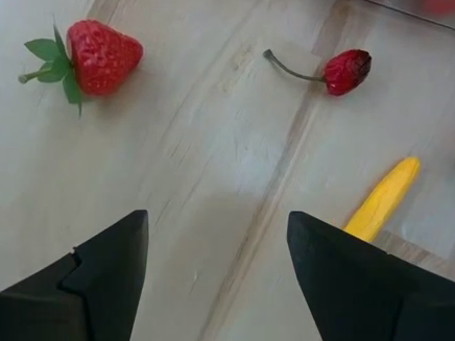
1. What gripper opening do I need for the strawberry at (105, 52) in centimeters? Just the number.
2.7
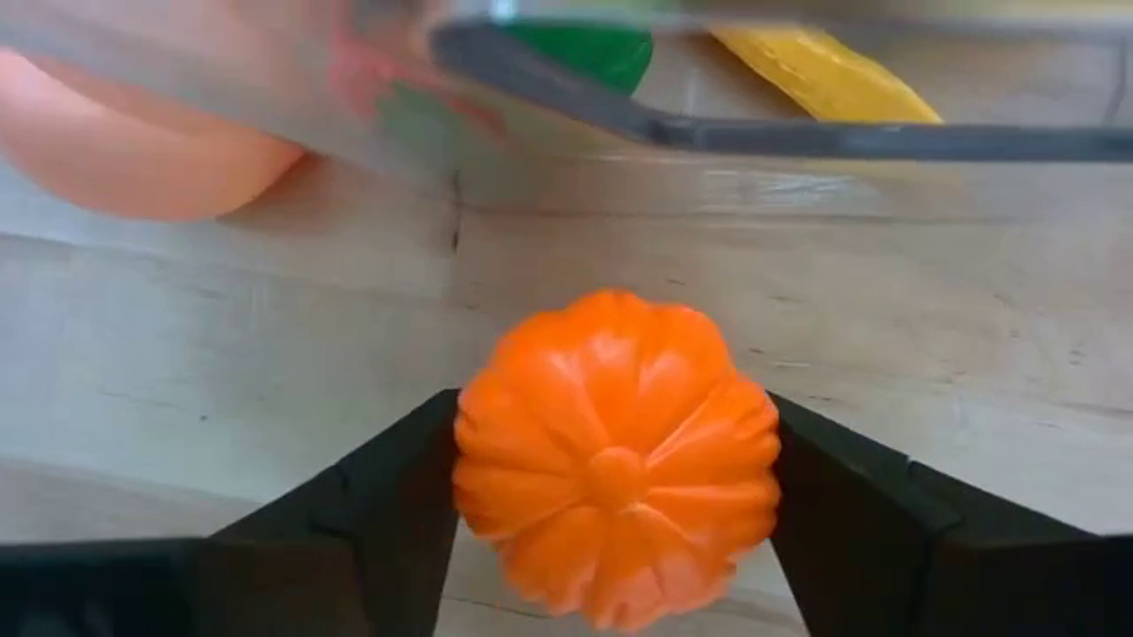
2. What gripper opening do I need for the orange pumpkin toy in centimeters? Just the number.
4.3
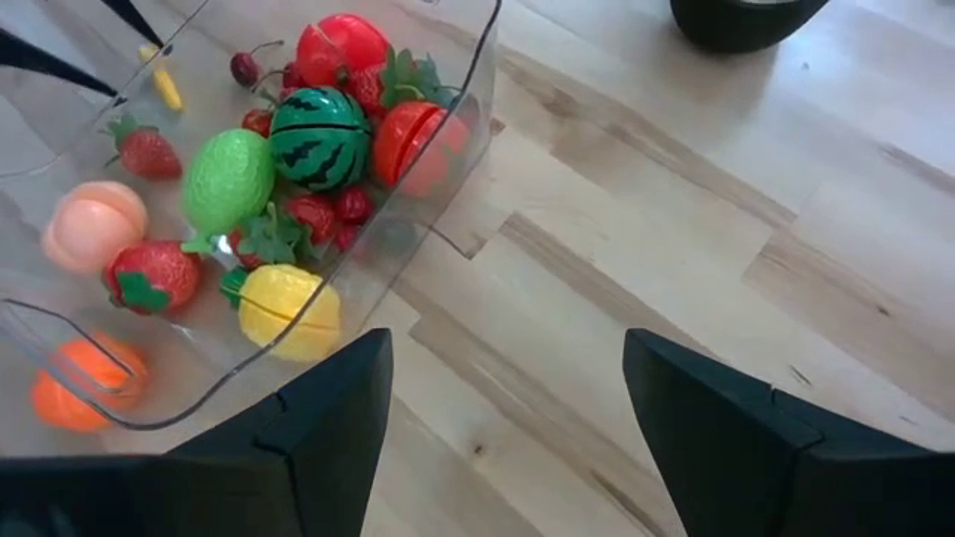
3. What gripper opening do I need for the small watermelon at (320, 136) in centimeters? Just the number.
5.7
